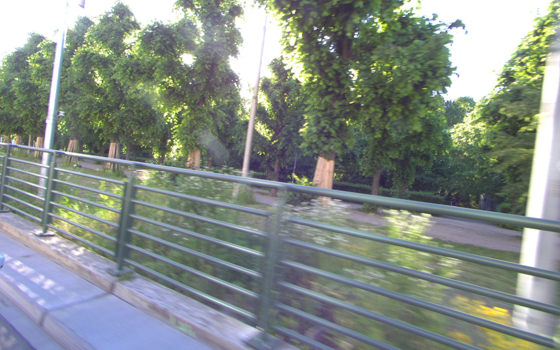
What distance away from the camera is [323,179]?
9.94m

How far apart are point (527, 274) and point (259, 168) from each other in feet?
130

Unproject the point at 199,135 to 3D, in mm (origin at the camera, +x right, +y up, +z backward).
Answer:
(-3630, 1730, -13264)

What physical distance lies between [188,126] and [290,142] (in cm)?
651

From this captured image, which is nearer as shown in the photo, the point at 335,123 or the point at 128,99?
the point at 335,123

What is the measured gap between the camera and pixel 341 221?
3355 mm

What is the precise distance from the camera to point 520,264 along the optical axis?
269 inches

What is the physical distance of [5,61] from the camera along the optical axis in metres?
23.7

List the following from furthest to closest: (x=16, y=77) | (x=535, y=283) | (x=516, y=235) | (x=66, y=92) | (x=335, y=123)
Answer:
1. (x=16, y=77)
2. (x=66, y=92)
3. (x=516, y=235)
4. (x=335, y=123)
5. (x=535, y=283)

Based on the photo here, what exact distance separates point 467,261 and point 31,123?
31.9 meters

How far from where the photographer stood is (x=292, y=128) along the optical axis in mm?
17871

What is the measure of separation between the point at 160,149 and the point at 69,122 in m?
7.73

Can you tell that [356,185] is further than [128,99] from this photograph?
Yes

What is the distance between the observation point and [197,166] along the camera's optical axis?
13516 mm

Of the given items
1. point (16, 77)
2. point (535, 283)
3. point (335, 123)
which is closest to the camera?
point (535, 283)

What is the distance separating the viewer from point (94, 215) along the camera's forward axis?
5708mm

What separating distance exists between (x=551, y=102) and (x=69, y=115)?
20.3 m

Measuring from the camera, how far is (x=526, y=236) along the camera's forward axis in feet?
46.7

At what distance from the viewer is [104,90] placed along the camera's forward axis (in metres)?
17.3

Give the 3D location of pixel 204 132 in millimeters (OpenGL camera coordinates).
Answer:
(-3553, 1887, -13733)

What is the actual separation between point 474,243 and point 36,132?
3219cm

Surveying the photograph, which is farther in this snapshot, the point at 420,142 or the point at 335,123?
the point at 420,142

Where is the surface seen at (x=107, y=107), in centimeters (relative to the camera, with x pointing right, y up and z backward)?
(-972, 363, -1657)
